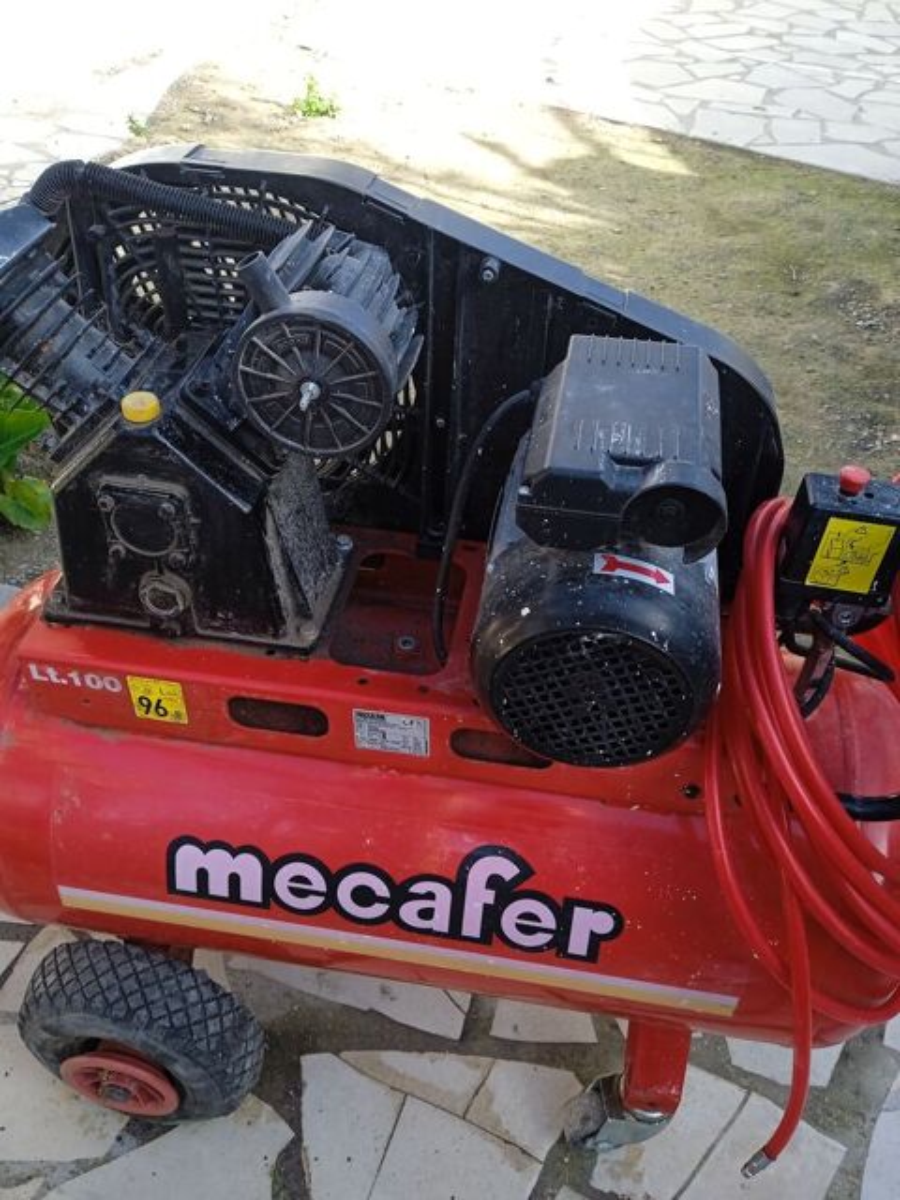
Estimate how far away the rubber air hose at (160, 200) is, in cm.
75.7
